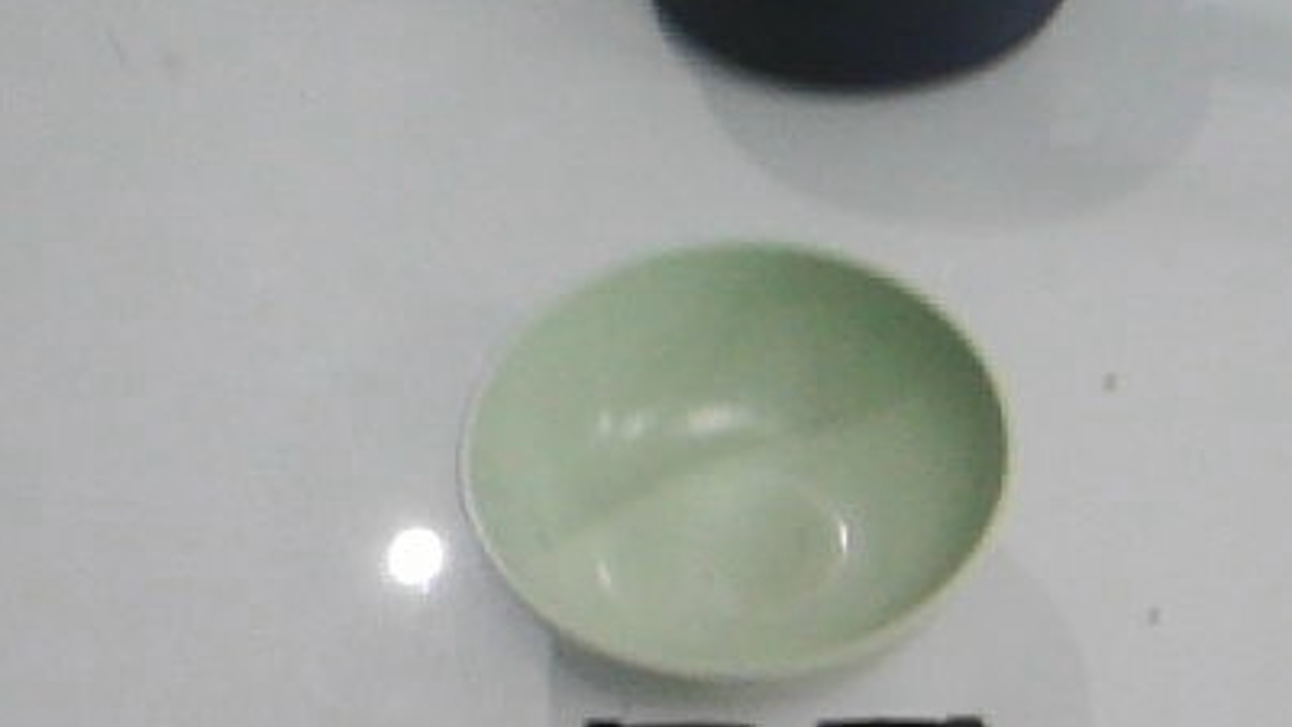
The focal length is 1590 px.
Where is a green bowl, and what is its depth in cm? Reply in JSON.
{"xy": [741, 450], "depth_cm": 45.7}
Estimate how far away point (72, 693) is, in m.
0.409
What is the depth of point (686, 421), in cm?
46.1
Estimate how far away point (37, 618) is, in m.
0.422
